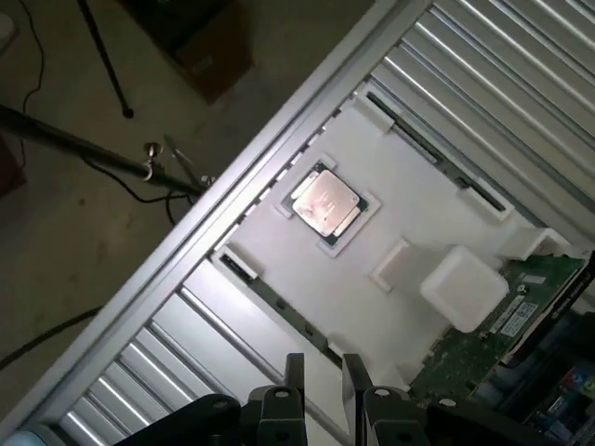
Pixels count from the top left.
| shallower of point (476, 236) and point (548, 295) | point (548, 295) |
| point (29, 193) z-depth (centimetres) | 122.6 |
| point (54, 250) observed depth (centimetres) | 120.9 |
